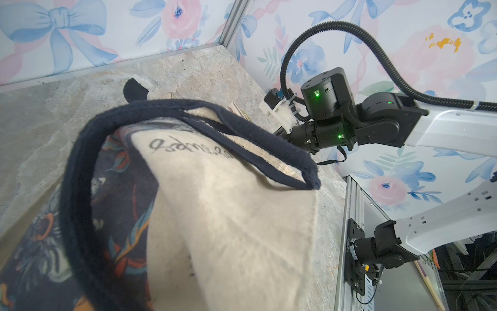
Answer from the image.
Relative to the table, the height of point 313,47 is 19.1 centimetres.
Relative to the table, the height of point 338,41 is 24.8 centimetres.
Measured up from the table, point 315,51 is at 18.8 centimetres.
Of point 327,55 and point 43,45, point 327,55 is higher.
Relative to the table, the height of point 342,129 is 22.5 centimetres.
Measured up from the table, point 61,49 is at 3.0 centimetres.
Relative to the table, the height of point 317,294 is 0.0 centimetres.
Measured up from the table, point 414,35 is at 36.8 centimetres.
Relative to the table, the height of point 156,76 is 0.0 centimetres.
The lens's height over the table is 32.5 centimetres.
